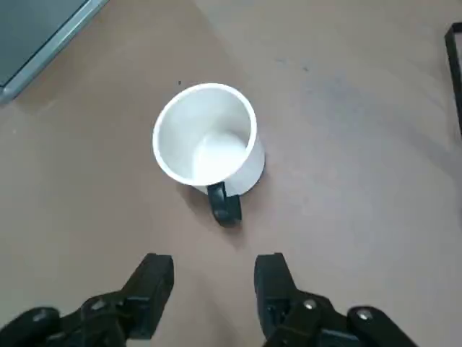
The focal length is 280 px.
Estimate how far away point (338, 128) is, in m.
0.302
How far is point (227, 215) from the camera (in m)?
0.238
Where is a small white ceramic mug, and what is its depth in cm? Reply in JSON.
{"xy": [207, 147], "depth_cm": 33.1}
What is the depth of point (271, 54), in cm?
34.7
